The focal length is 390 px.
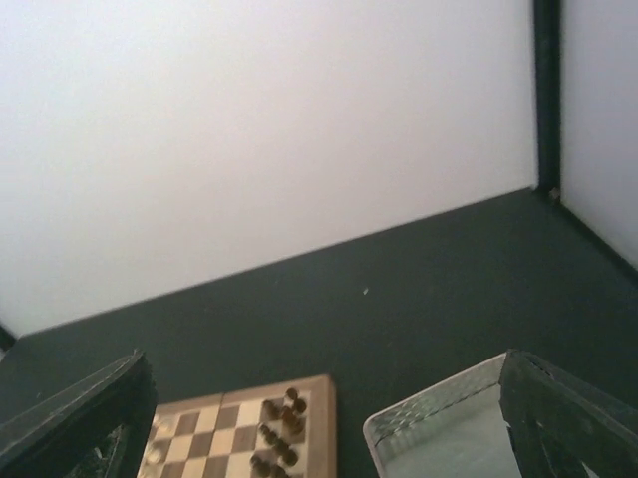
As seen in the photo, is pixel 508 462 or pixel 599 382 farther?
pixel 599 382

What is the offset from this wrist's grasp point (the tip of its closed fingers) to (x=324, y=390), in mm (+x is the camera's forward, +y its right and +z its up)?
(361, 8, -144)

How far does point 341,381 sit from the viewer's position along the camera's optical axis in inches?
19.23

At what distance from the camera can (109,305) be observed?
86.1 centimetres

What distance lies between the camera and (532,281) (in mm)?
511

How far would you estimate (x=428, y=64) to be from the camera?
23.20 inches

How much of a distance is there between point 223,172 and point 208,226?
0.393 feet

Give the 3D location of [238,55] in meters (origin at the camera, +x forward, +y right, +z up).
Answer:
(0.579, -0.114, 0.276)

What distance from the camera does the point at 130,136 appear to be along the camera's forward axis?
64.7cm

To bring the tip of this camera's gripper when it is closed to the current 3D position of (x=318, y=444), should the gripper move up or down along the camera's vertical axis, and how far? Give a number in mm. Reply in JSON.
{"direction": "down", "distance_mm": 181}

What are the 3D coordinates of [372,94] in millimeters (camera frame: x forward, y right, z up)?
(615, 90, 231)

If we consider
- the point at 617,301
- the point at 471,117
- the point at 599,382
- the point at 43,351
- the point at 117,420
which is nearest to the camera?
the point at 117,420

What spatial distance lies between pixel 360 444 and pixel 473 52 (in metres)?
0.561

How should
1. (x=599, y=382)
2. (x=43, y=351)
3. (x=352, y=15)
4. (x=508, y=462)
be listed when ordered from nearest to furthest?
(x=508, y=462), (x=599, y=382), (x=352, y=15), (x=43, y=351)

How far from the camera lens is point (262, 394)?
0.482 meters

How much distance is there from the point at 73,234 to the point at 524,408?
85.2 cm

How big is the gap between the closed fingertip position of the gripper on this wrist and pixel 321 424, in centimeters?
36.8

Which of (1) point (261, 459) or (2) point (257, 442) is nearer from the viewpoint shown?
(1) point (261, 459)

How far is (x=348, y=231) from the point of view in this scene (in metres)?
0.759

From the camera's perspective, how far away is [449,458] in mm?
375

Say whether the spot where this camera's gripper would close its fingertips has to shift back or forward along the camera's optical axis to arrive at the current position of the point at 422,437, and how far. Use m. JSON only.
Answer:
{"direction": "forward", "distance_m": 0.303}

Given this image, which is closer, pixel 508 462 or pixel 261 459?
pixel 508 462

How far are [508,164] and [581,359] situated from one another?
38.5 centimetres

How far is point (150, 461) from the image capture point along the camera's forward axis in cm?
45.7

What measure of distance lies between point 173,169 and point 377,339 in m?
0.448

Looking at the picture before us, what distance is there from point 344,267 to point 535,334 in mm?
308

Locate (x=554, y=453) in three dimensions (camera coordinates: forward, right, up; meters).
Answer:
(0.078, 0.049, -0.043)
